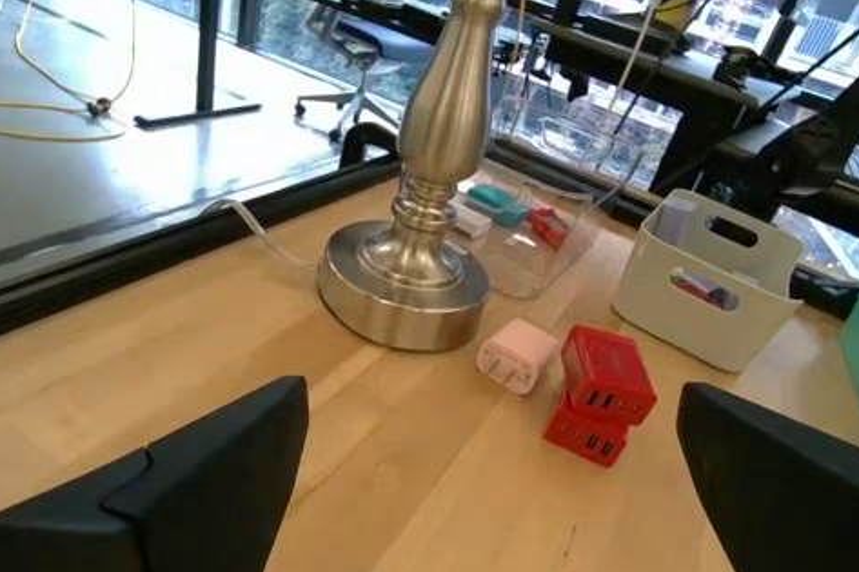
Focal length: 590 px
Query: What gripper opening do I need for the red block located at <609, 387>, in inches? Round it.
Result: 2 in.
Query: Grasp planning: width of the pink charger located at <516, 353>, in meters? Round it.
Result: 0.04 m.
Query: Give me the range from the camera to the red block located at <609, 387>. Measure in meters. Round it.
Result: 0.34 m.
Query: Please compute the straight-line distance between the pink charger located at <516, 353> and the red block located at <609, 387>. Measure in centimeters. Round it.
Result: 7 cm.
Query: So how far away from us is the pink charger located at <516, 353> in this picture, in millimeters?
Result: 395 mm.
